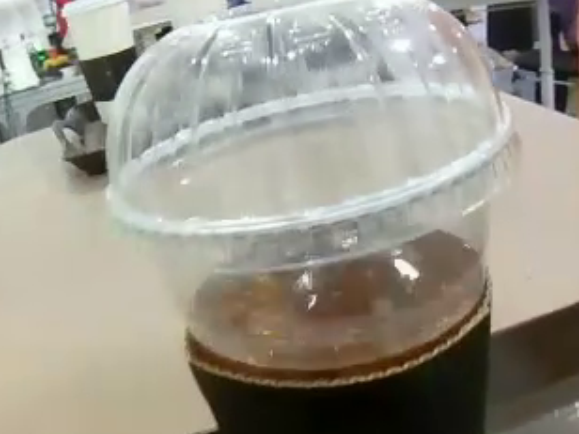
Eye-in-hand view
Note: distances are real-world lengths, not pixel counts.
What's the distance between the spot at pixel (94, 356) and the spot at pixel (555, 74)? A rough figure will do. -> Approx. 2798 millimeters
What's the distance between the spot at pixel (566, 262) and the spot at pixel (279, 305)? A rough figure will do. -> Approx. 301 millimeters
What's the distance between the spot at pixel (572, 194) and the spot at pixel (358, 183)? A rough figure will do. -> Approx. 391 millimeters
